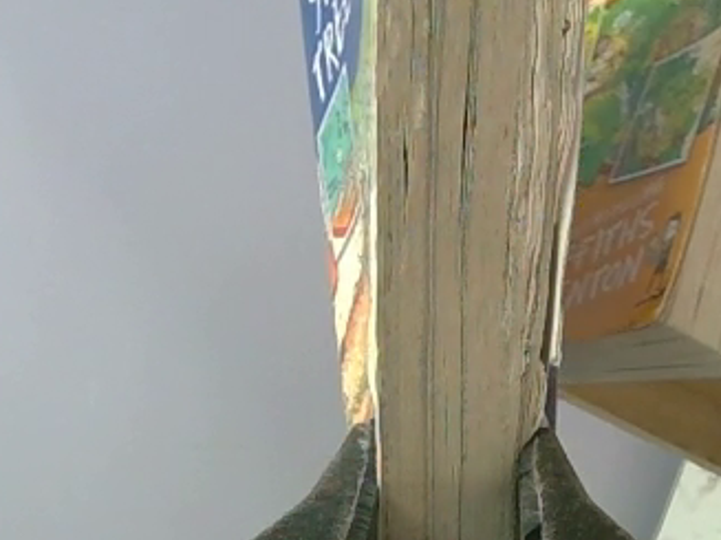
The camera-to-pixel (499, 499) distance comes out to 12.7cm.
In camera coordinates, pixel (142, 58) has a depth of 69.2cm.
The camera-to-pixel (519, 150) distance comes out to 12.9cm.
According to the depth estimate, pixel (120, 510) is 67.5cm from the camera.
